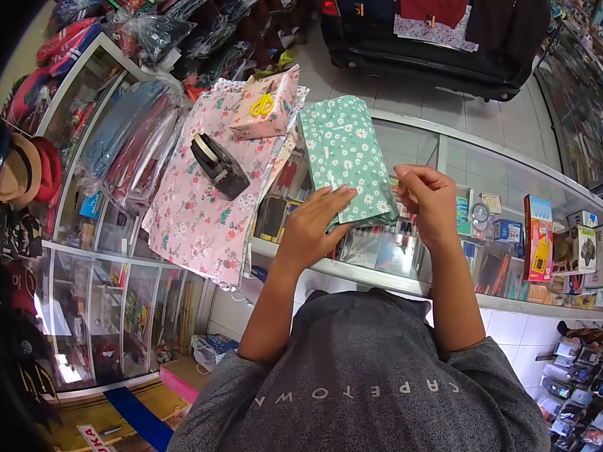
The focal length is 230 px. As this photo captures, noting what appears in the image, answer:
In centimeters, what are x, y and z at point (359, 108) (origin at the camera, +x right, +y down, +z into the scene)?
(10.9, -23.3, 40.3)

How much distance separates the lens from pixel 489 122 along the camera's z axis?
1.345 metres

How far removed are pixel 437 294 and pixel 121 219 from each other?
1317 mm

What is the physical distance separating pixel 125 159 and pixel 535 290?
1278 millimetres

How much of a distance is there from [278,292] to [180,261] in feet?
0.919

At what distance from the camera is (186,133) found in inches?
22.60

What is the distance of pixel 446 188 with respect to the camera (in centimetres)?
27.4

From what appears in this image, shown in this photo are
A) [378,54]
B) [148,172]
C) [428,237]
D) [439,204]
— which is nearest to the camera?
[439,204]

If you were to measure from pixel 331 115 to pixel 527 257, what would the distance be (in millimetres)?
507

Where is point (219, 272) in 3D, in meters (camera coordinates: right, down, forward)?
(-0.183, 0.101, 0.482)

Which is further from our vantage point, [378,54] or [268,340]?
[378,54]

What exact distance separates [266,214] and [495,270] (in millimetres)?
710

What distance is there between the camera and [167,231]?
1.709 feet

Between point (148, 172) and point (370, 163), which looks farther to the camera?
point (148, 172)

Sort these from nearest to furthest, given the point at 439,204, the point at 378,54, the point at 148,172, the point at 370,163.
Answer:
the point at 439,204
the point at 370,163
the point at 148,172
the point at 378,54

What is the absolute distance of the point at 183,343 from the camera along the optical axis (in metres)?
1.415

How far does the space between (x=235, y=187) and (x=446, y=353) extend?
0.529 m

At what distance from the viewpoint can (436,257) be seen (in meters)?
0.295

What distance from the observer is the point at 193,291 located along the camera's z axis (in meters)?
1.506

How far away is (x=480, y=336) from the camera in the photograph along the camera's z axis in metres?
0.283

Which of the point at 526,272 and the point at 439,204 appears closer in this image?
the point at 439,204

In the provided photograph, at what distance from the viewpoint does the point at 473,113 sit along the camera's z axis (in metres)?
1.385

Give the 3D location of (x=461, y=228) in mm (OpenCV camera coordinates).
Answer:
(448, 9, 540)
